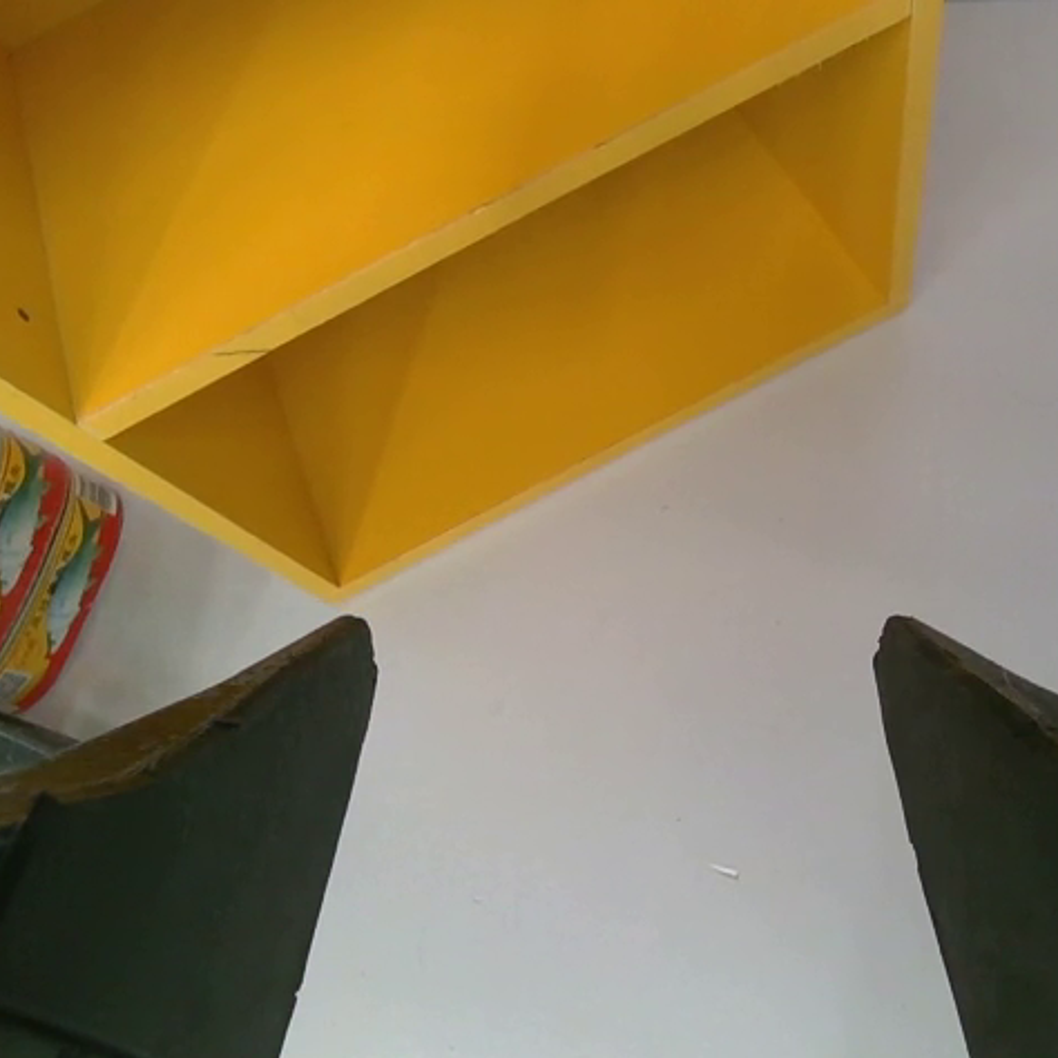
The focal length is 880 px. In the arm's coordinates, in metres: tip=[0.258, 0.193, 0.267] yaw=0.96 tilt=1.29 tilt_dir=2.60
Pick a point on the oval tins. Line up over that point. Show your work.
Oval tins: at (3, 561)
Spot straight below the gripper: (753, 791)
Error right in the picture ~ -0.371 m
Error up in the picture ~ 0.114 m
Picture right, in the arm's axes = (cos(yaw), sin(yaw)) = (cos(0.96), sin(0.96)) = (0.574, 0.819)
Picture up, in the arm's axes = (-sin(yaw), cos(yaw)) = (-0.819, 0.574)
Move = error right * picture right + error up * picture up = -0.371 * (0.574, 0.819) + 0.114 * (-0.819, 0.574) = (-0.306, -0.238) m
Target = tip + move = (0.258, 0.193) + (-0.306, -0.238) = (-0.048, -0.045) m
Distance to move = sqrt((-0.306)**2 + (-0.238)**2) = 0.388 m
Lined up before the move (within 0.02 m)? 0.388 >= 0.02, so no
